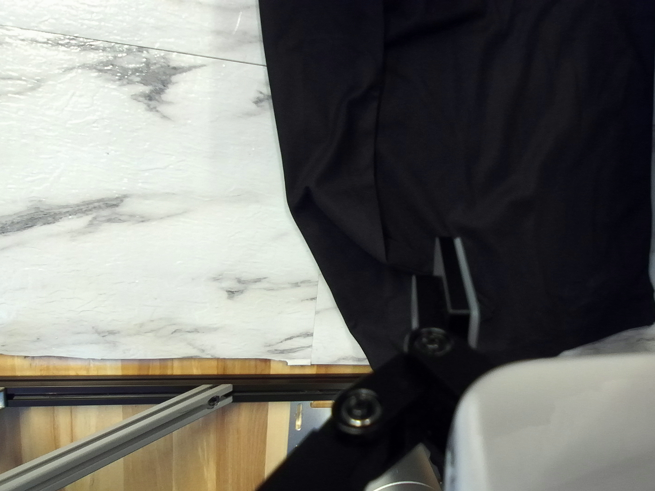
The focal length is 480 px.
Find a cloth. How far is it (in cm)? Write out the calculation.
Pixel: (523, 164)
Opposite edges: (285, 183), (650, 183)
Size in pixels = 650 - 285 = 365 px
Actual size ≈ 37.7 cm
Distance from the camera = focal length · actual size / size in pixels = 480 · 37.7 / 365 = 49.6 cm
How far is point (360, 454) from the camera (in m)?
0.090
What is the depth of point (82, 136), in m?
0.389
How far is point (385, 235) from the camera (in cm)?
45.9
